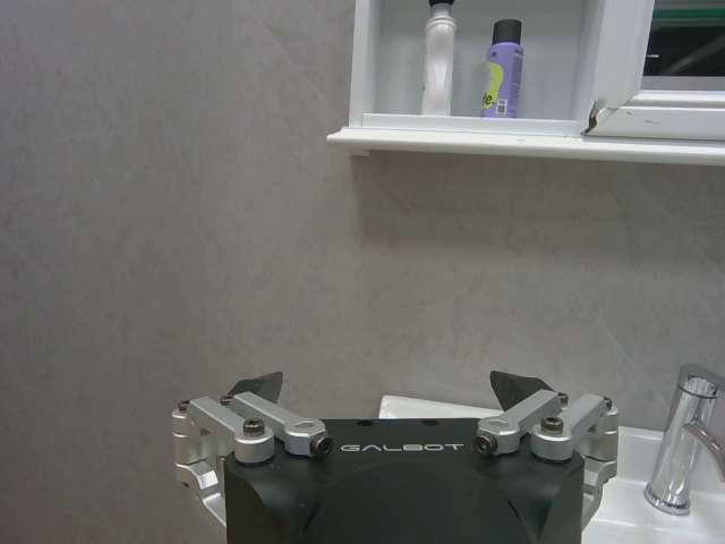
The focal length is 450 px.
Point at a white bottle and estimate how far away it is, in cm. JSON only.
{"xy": [441, 58], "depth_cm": 54.7}
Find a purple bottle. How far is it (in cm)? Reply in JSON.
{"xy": [499, 68], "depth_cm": 53.9}
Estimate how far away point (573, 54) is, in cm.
57.7
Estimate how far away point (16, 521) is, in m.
0.872
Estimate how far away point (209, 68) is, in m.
0.666
